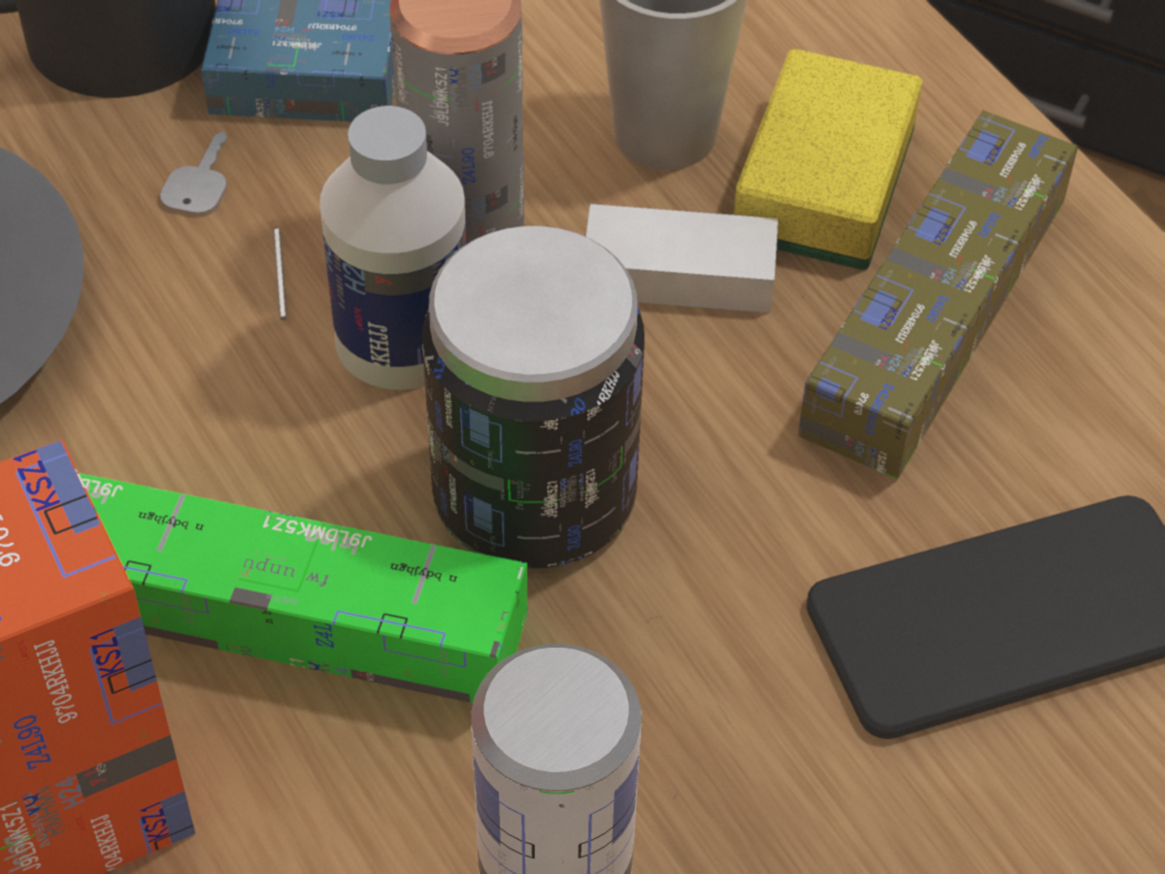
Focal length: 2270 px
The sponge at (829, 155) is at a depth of 39.2 inches.
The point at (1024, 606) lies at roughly 34.7 inches from the camera.
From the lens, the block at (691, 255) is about 38.4 inches away.
